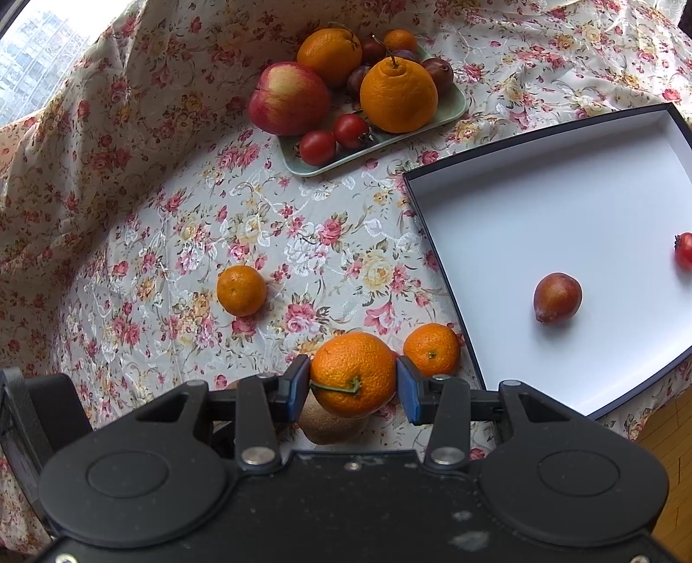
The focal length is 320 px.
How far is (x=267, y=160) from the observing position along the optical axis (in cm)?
30.9

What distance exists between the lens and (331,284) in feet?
0.867

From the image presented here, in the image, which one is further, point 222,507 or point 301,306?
point 301,306

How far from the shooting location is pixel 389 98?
9.01 inches

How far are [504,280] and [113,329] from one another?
432 millimetres

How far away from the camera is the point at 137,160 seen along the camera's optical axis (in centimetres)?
31.7

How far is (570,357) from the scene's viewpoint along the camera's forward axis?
0.676ft

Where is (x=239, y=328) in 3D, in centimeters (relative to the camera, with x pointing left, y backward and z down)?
(10.4, -27.6, 3.9)

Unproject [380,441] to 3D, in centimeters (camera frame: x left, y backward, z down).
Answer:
(-2.0, -23.1, 12.3)

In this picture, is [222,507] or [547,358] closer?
[222,507]

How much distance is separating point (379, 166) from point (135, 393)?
13.98 inches

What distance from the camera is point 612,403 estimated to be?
168mm

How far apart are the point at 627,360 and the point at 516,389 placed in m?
0.211

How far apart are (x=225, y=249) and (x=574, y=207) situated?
12.72 inches

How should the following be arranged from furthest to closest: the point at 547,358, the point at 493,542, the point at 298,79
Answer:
the point at 298,79 > the point at 547,358 > the point at 493,542

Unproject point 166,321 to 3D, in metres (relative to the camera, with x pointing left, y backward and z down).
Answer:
(0.201, -0.299, 0.039)

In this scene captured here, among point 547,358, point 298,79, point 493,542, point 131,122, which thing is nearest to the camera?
point 493,542

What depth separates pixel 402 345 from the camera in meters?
0.243

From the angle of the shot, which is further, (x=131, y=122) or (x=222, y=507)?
(x=131, y=122)

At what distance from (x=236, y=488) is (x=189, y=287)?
0.969 ft

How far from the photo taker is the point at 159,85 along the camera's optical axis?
9.79 inches

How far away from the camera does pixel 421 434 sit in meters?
0.225

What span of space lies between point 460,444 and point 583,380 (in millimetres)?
215
